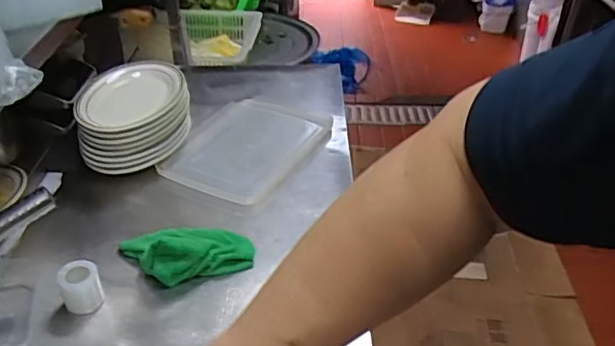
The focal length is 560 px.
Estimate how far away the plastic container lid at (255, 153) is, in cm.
104.5
